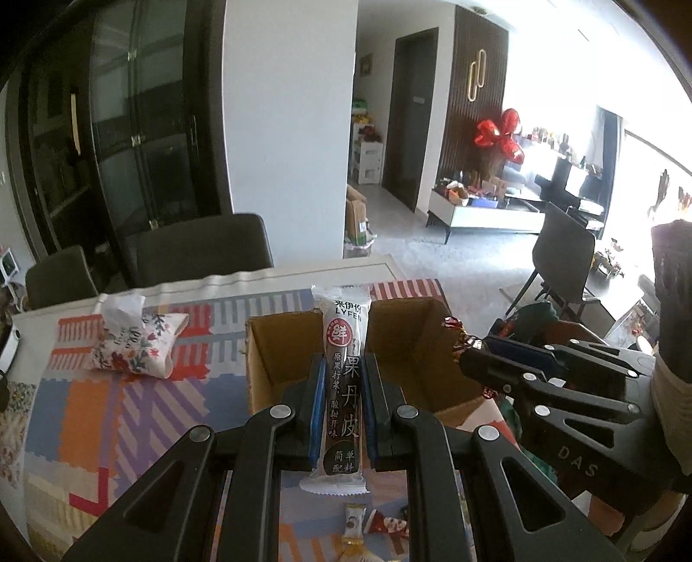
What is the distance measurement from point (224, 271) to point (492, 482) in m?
0.66

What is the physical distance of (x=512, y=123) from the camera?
5.807 feet

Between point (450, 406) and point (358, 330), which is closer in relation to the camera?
point (358, 330)

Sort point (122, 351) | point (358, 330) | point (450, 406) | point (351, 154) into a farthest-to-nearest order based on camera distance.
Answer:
point (351, 154) → point (122, 351) → point (450, 406) → point (358, 330)

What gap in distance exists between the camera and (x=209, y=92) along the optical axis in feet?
2.62

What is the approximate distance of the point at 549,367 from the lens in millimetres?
113

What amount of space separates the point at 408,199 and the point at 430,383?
293.0cm

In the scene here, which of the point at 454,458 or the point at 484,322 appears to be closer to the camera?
the point at 454,458

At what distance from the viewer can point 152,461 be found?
0.827ft

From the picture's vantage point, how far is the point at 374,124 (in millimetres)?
3172

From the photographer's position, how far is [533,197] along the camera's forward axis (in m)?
2.50

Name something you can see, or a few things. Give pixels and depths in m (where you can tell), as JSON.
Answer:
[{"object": "open cardboard box", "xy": [260, 372]}, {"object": "patterned tablecloth", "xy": [87, 411]}, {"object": "long fruit-leather bar", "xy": [344, 389], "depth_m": 0.111}]

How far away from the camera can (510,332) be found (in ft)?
1.72

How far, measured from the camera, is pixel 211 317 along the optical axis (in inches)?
18.66

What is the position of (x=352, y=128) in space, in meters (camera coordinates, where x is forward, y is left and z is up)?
(3.239, -0.140, 2.343)

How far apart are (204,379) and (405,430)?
1.319ft

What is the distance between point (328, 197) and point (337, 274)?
866mm

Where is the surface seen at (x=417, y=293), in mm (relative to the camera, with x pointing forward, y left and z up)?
(565, -163, 1)
